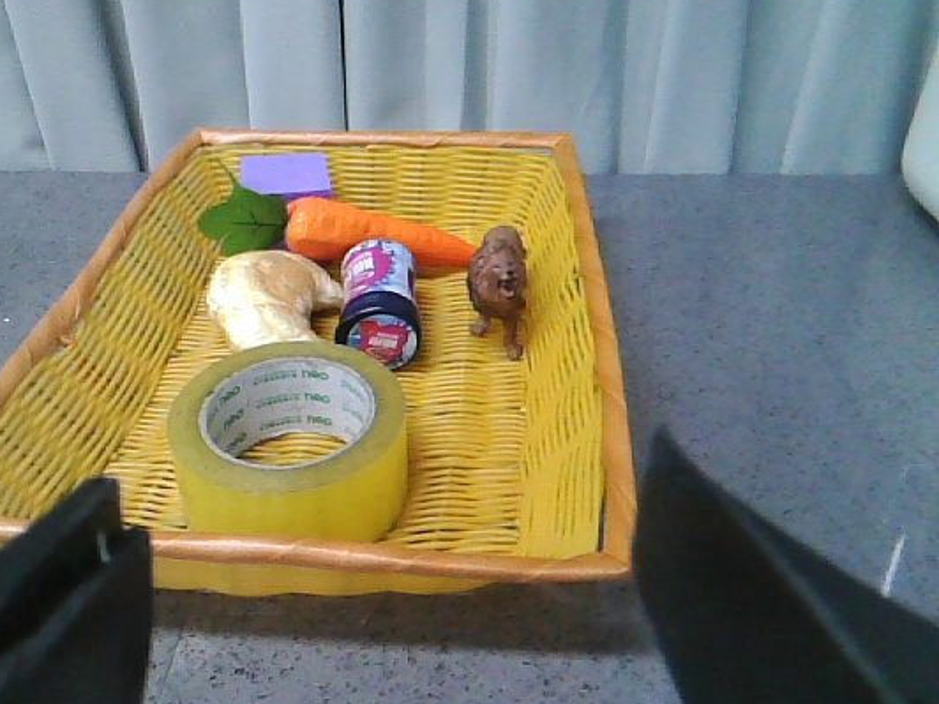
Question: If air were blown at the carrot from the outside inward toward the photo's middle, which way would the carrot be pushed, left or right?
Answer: right

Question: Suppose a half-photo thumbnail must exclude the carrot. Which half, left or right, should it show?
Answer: right

